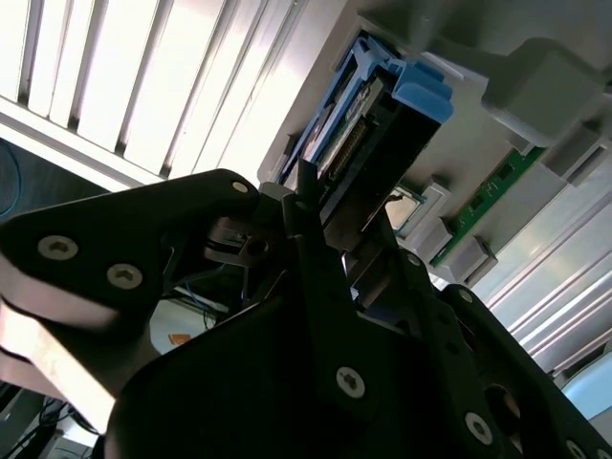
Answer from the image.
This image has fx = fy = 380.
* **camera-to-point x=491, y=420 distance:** 7 cm
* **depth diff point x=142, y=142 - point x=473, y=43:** 6 cm
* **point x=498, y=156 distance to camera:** 28 cm
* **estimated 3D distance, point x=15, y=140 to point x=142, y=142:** 11 cm
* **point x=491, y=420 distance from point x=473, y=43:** 24 cm
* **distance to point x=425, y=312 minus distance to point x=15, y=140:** -22 cm
